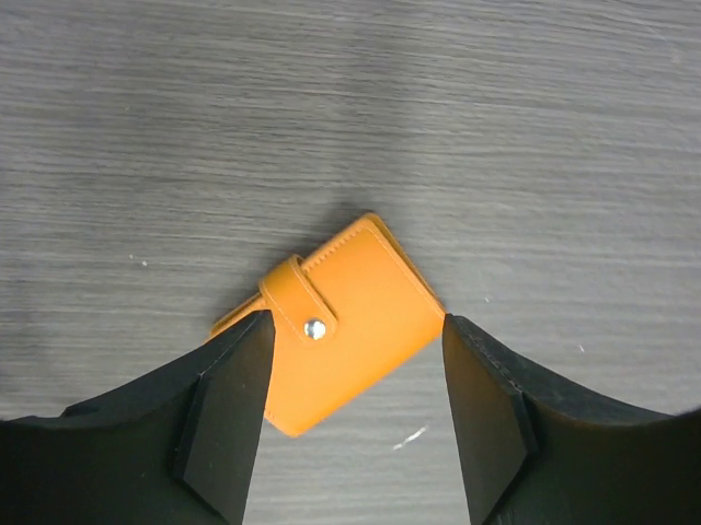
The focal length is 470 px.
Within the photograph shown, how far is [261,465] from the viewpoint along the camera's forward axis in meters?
0.272

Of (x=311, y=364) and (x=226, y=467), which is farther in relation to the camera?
(x=311, y=364)

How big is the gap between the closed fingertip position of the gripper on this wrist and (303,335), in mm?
80

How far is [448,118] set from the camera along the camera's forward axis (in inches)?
8.65

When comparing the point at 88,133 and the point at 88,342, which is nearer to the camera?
the point at 88,133

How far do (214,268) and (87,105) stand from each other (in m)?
0.088

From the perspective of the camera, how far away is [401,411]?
0.270 meters

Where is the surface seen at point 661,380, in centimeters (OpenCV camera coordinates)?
(19.1, 7.2, 28.2)

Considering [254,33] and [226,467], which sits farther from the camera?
[254,33]

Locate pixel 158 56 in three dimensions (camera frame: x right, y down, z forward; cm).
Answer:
(-8.1, -8.7, 20.0)

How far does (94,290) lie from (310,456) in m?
0.147

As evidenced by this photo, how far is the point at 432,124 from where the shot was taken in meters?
0.220

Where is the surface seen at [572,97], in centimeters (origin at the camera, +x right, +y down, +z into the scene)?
(10.6, -7.9, 22.2)

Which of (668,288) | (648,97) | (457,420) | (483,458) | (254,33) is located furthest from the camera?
(668,288)

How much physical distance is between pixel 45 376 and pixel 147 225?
98mm

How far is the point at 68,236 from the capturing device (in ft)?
0.722

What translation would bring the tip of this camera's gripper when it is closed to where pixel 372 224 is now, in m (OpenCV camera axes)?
(0.009, -0.036, 0.064)

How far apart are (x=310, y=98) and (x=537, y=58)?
106 millimetres

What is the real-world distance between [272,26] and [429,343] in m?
0.172

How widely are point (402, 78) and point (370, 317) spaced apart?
0.366ft

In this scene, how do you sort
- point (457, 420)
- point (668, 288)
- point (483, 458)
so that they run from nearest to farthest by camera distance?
point (483, 458)
point (457, 420)
point (668, 288)

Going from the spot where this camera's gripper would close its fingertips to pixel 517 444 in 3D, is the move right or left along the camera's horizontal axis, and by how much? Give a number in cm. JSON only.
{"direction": "right", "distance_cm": 2.6}

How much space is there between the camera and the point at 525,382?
0.087 m

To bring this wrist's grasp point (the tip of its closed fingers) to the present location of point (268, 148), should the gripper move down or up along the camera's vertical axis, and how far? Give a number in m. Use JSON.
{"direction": "up", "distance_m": 0.071}

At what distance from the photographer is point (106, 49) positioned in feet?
0.647

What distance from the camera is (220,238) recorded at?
0.746 ft

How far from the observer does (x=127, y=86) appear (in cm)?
20.2
